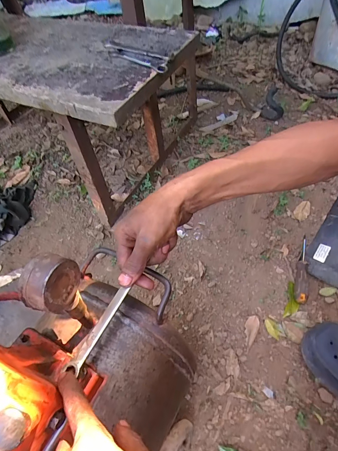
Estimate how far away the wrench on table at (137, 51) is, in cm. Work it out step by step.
Endpoints: (105, 44), (168, 58)
Physical span ~ 11.6 cm
Span in the image = sqrt((168 - 105)**2 + (58 - 44)**2) = 65 px
Focal length ~ 290 px
Distance from the camera = focal length * physical span / span in the image = 290 * 11.6 / 65 = 51.8 cm
